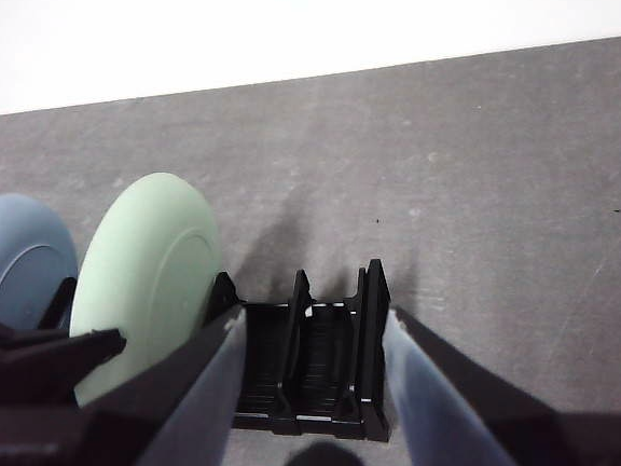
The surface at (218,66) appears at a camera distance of 74.5 cm.
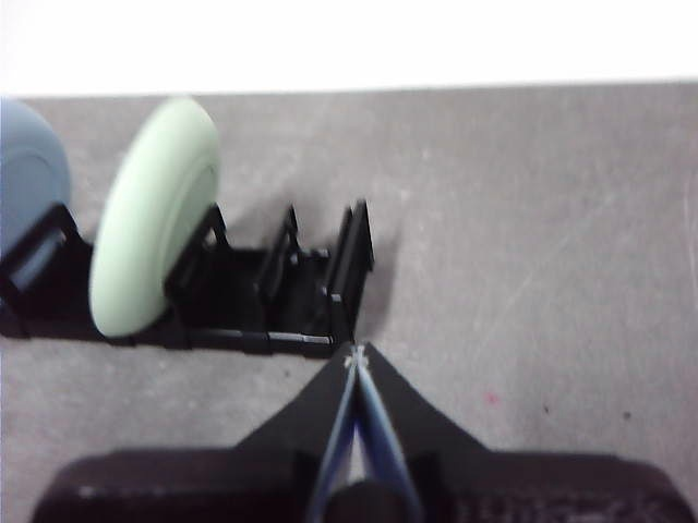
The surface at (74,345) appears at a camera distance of 44.2 cm.
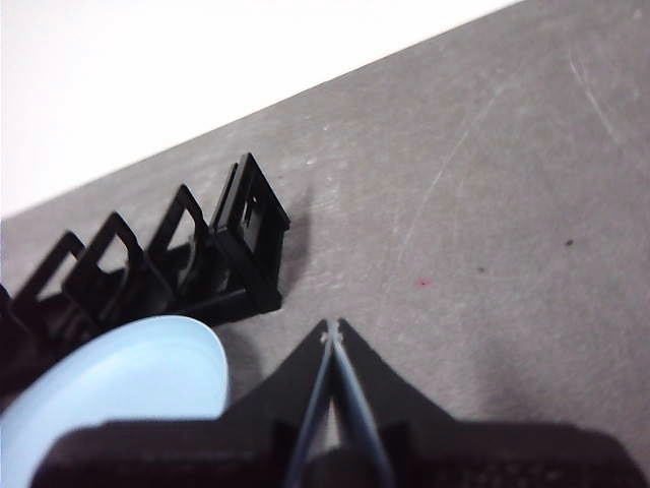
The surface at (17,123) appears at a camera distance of 78.8 cm.
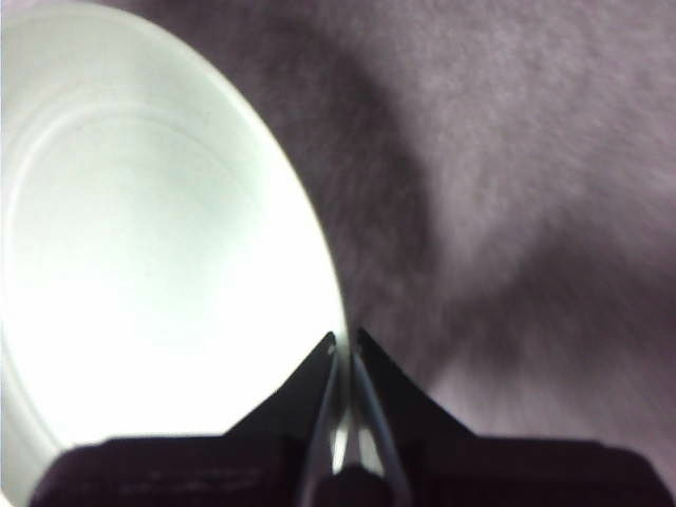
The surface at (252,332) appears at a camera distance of 16.0 cm.
